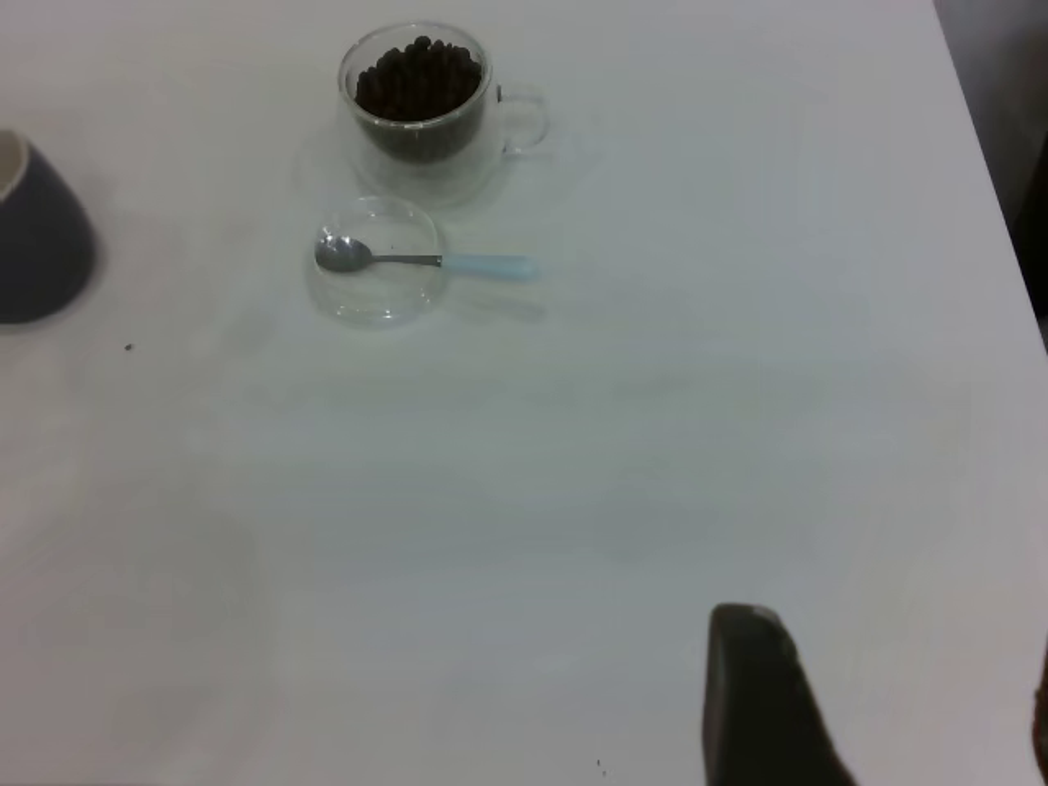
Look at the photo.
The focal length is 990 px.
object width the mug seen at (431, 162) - 11.1 cm
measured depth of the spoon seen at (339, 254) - 57.9 cm
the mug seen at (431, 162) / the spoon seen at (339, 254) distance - 7.6 cm
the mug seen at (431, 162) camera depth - 58.3 cm
